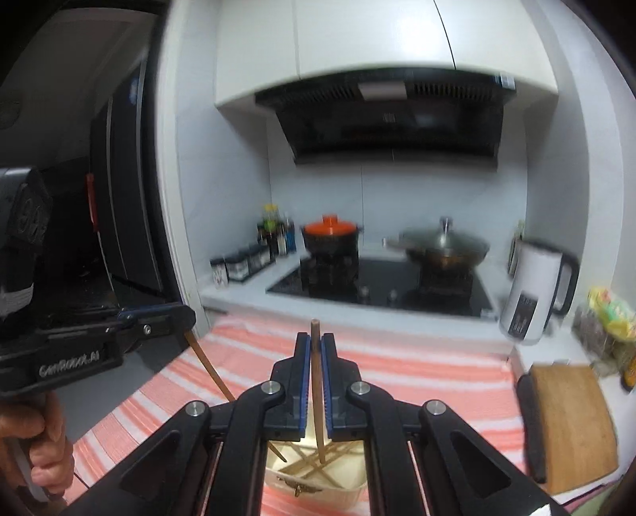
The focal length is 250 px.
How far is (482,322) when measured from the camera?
1.818ft

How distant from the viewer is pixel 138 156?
678 mm

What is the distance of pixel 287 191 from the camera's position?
119.8 cm

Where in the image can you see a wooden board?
(572, 425)

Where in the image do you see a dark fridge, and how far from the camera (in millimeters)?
(119, 199), 840 millimeters

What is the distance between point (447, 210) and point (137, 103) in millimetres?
1381

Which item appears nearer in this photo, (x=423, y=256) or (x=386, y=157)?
(x=423, y=256)

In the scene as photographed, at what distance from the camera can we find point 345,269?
0.91 metres

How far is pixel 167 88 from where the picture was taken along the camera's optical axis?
0.53 m

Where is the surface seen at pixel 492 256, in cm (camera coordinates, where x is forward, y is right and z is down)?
(90.2, 82.6, -8.4)

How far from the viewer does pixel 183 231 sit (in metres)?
0.75

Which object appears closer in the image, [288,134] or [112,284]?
[288,134]

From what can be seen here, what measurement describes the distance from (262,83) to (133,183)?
2.089ft

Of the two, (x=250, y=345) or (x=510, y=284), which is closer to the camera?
(x=250, y=345)

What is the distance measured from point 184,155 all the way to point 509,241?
54.13 inches

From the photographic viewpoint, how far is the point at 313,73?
1.933ft

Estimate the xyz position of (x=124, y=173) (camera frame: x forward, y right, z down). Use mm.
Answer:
(761, -830, -445)

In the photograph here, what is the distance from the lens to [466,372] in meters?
0.46

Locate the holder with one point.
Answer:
[318, 486]

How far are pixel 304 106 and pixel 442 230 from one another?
0.69 metres
